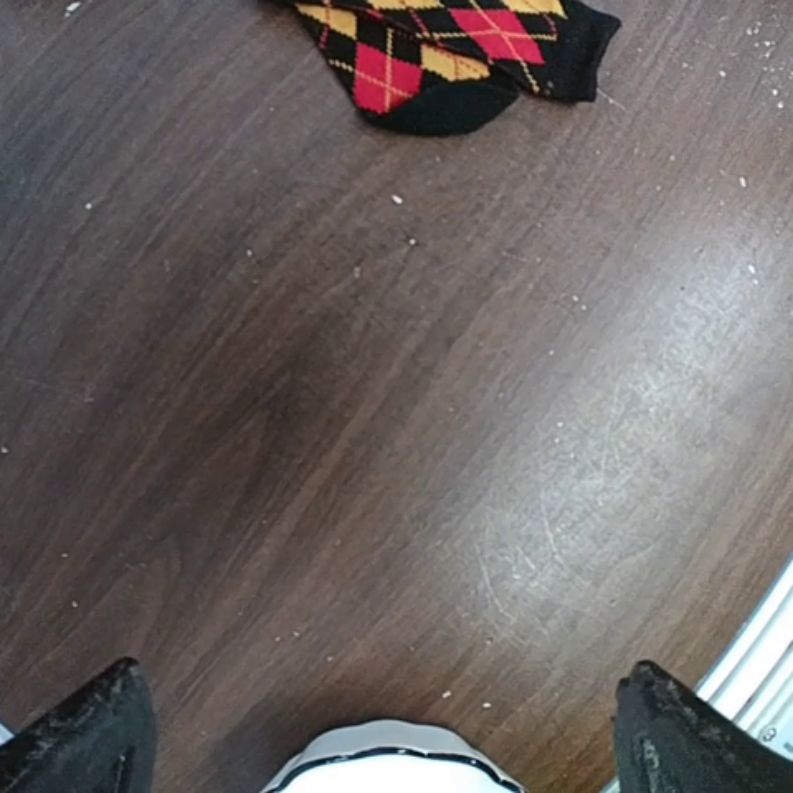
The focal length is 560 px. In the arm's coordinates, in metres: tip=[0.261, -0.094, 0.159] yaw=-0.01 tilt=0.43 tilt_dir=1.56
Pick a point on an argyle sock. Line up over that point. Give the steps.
Argyle sock: pixel (428, 66)
Spot straight below the gripper: (385, 533)
Error right in the picture ≈ 0.021 m
Error up in the picture ≈ 0.222 m
Picture right, in the arm's axes = (cos(yaw), sin(yaw)) = (cos(-0.01), sin(-0.01)) = (1.000, -0.010)
Picture up, in the arm's axes = (-sin(yaw), cos(yaw)) = (0.010, 1.000)
Move = error right × picture right + error up × picture up = 0.021 × (1.000, -0.010) + 0.222 × (0.010, 1.000) = (0.023, 0.222) m
New position = tip + move = (0.261, -0.094) + (0.023, 0.222) = (0.284, 0.128) m
Length of the move = √(0.023² + 0.222²) = 0.223 m
Lined up already (within 0.02 m)? 0.223 ≥ 0.02, so no
